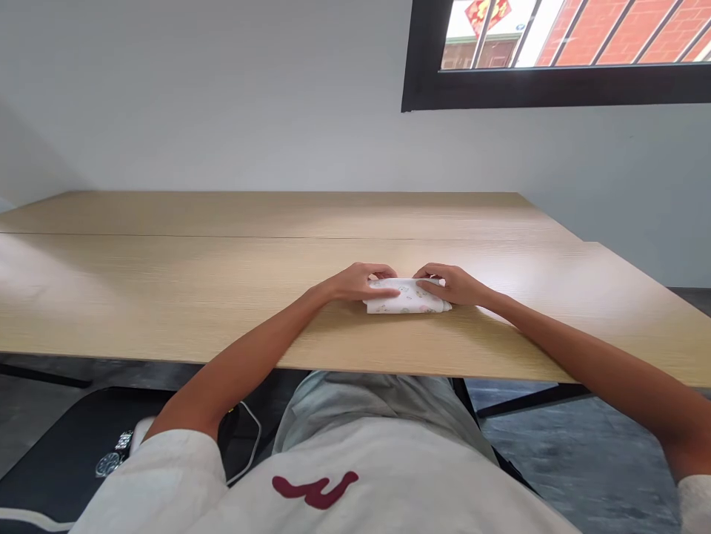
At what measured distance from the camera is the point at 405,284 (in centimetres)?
41.4

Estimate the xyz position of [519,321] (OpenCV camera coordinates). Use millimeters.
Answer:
(238, 105, 333)

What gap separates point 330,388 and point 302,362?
0.13m

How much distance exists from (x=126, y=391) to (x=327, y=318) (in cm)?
71.5

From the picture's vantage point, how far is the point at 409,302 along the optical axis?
1.247 feet

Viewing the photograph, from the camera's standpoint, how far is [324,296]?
35.4cm

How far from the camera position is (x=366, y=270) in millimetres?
376

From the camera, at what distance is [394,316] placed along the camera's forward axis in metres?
0.38

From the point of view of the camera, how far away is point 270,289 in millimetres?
464

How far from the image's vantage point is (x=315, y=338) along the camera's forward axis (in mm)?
360

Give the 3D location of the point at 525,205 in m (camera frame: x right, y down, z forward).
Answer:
(0.554, -0.260, 0.747)

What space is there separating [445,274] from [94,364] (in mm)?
1594

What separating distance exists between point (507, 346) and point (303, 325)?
308 mm

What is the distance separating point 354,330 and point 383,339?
0.05m

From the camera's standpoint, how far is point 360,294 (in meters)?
0.37

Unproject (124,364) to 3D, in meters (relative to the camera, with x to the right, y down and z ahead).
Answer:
(-1.055, 0.588, 1.054)

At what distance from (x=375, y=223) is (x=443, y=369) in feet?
1.62

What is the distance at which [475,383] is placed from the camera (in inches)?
39.66
